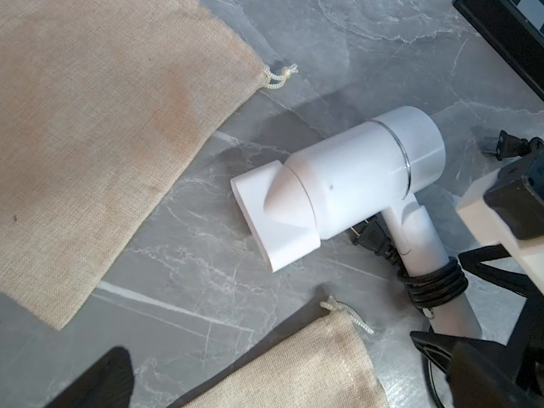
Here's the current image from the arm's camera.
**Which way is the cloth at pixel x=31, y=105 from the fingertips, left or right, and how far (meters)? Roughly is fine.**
0.18m to the left, roughly.

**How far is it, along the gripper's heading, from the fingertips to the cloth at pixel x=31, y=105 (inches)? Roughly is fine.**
About 7in.

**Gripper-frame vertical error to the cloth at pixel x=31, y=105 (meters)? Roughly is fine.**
Move the gripper 0.03m up.

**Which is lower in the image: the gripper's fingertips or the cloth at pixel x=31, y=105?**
The gripper's fingertips are lower in the image.

